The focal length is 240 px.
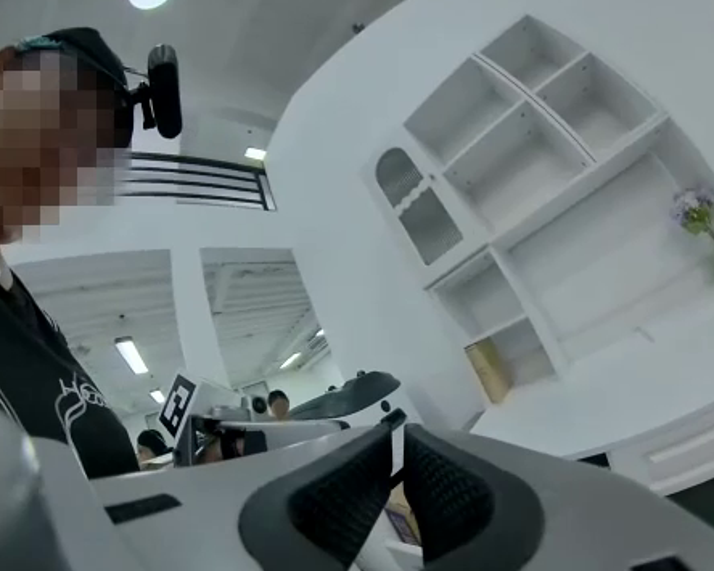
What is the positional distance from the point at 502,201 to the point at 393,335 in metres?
0.927

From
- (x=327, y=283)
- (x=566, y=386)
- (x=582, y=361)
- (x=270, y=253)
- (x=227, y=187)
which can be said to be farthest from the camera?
(x=227, y=187)

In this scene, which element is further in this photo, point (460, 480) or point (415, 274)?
point (415, 274)

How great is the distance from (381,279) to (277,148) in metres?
2.094

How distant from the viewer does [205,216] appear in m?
1.916

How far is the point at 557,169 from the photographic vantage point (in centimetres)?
71.1

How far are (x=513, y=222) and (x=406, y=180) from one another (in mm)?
473

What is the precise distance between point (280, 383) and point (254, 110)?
5938 mm

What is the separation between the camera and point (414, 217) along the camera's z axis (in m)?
0.938

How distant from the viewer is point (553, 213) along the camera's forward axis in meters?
0.676

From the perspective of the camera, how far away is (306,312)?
438.8 cm

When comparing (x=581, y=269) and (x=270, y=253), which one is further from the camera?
(x=270, y=253)

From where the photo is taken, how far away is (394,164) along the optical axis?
994mm

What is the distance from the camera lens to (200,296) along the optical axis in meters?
1.583

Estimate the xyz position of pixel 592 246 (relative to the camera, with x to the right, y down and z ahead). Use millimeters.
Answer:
(847, -159, 638)

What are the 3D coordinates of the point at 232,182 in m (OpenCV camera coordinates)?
(-1.384, -1.128, 2.502)

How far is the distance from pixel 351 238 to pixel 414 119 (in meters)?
0.859

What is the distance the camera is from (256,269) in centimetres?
270.5

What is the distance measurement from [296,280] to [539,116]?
10.151 ft

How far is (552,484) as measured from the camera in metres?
0.040

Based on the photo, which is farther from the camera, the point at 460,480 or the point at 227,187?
the point at 227,187

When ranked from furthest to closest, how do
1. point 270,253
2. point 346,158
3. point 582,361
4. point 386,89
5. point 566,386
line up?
point 270,253, point 346,158, point 386,89, point 582,361, point 566,386

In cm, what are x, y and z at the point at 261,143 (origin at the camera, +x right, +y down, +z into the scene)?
(-157.1, -225.3, 358.2)
